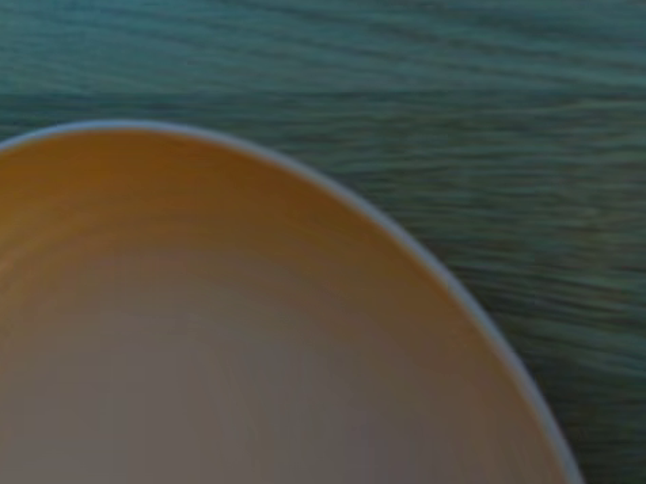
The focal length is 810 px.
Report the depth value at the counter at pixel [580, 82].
Somewhere near 13.3 cm.
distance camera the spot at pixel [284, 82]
About 15.3 cm from the camera.
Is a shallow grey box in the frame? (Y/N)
N.
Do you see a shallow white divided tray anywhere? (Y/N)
N.
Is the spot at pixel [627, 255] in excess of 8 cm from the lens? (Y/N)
Y.
